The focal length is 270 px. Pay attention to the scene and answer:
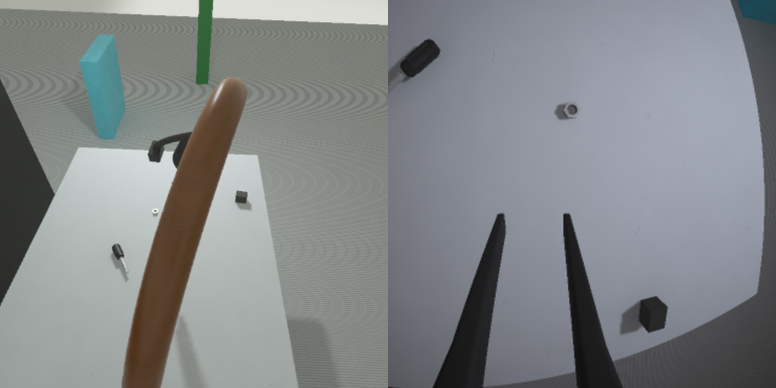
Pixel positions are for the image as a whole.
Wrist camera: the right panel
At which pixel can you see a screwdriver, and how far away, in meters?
[411, 66], 0.207 meters

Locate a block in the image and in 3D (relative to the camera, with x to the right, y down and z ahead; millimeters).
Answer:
[653,313], at (89, 148, 308)

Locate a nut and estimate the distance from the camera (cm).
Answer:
[575,106], 27.0 cm

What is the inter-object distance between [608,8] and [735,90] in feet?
0.697

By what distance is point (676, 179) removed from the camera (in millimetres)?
321

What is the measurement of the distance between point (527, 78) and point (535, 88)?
1.4cm

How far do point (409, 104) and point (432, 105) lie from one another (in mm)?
27

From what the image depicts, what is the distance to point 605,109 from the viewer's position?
0.935 feet

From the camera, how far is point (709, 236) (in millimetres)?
350

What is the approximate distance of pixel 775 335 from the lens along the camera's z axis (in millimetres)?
1692

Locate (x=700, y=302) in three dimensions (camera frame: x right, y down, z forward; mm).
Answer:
(181, 167, 368)

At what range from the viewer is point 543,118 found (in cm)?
26.9

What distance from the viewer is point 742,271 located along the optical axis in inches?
15.16

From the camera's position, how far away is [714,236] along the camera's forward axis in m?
0.353

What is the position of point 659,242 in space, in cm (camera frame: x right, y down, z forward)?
(9.6, 6.1, 32.8)

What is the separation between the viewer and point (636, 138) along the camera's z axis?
299 millimetres
